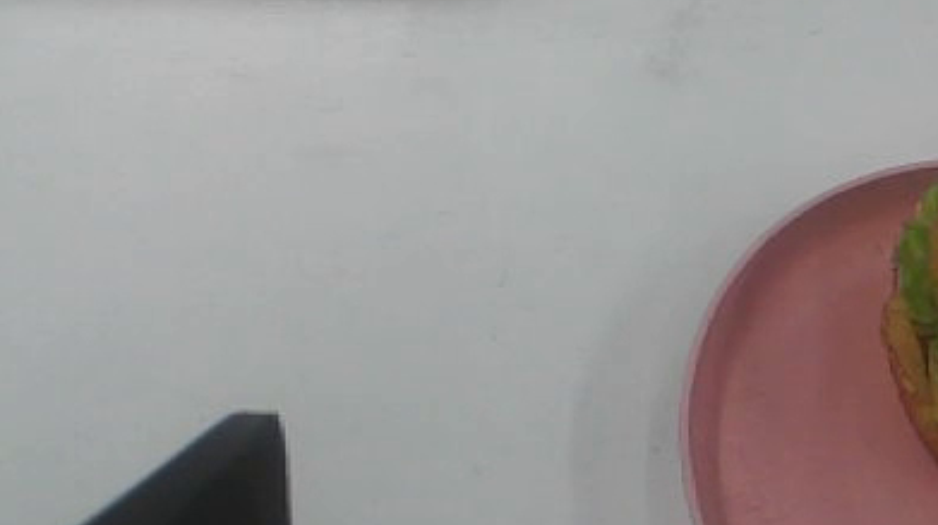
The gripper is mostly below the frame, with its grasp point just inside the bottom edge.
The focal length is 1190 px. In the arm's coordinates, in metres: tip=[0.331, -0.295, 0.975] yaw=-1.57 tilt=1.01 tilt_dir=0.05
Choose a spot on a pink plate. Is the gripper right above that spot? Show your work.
Pink plate: pixel (824, 495)
Spot straight below the gripper: below the picture
Error right in the picture ≈ 0.050 m
Error up in the picture ≈ 0.099 m
Picture right, in the arm's axes = (cos(yaw), sin(yaw)) = (cos(-1.57), sin(-1.57)) = (0.001, -1.000)
Picture up, in the arm's axes = (-sin(yaw), cos(yaw)) = (1.000, 0.001)
Move = error right × picture right + error up × picture up = 0.050 × (0.001, -1.000) + 0.099 × (1.000, 0.001) = (0.099, -0.050) m
Target = tip + move = (0.331, -0.295) + (0.099, -0.050) = (0.430, -0.345) m
Distance to move = √(0.099² + (-0.050)²) = 0.111 m
Lined up (within 0.02 m)? 0.111 ≥ 0.02, so no
